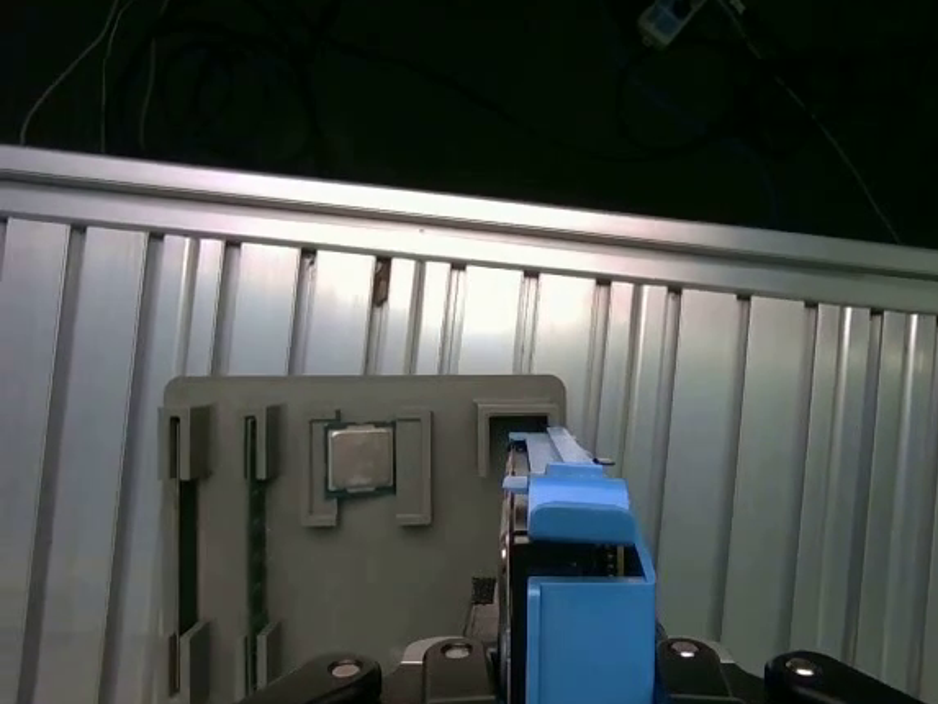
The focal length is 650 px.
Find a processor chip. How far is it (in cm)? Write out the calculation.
Position in the image: (362, 457)
Edge pixels: (360, 424), (360, 491)
Size in the image = 491 - 424 = 67 px
Actual size ≈ 3.4 cm
Depth = focal length · actual size / size in the image = 650 · 3.4 / 67 = 33.0 cm
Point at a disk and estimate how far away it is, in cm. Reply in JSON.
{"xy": [573, 601], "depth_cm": 11.0}
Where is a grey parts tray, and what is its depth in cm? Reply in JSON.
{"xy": [329, 577], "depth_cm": 33.3}
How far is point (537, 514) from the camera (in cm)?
11.7
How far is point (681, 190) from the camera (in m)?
1.208
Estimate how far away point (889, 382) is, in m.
0.367
